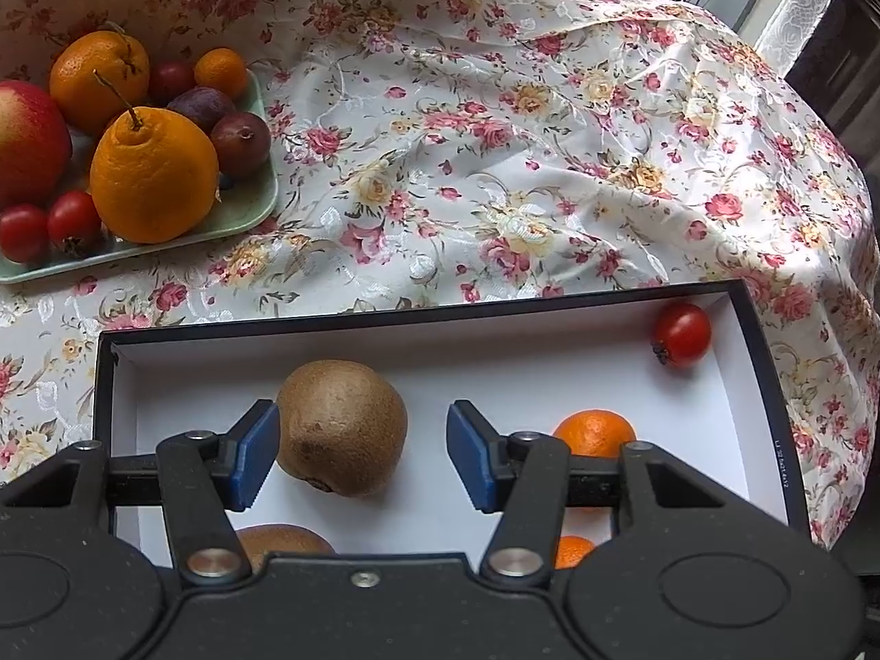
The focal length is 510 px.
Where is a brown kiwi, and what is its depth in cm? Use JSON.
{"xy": [342, 425], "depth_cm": 18.0}
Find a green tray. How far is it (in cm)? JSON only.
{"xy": [239, 209], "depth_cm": 27.6}
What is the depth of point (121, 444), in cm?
19.3
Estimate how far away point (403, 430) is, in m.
0.196
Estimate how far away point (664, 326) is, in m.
0.234
